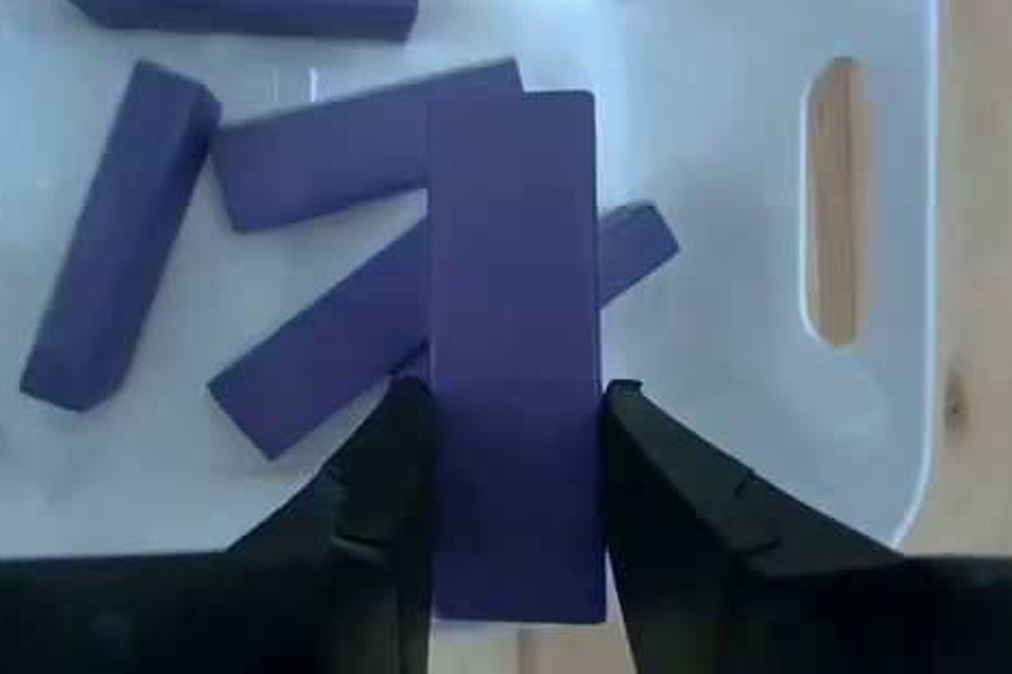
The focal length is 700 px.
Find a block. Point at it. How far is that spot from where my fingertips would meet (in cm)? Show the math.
Where the fingertips would meet: pixel (524, 413), depth ≈ 11.0 cm
Block: pixel (172, 111), depth ≈ 14.9 cm
Forward = object depth − fingertip depth = 14.9 − 11.0 = 3.9 cm
Right of the fingertips ≈ -7.1 cm
Down from the fingertips ≈ -5.7 cm
Straight-line distance = √(forward² + right² + down²) = √(3.9² + (-7.1)² + (-5.7)²) = 9.9 cm
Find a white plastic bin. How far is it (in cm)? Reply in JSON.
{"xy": [672, 1], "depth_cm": 17.2}
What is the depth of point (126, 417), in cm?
16.4
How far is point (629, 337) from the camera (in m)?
0.192
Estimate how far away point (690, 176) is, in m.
0.177
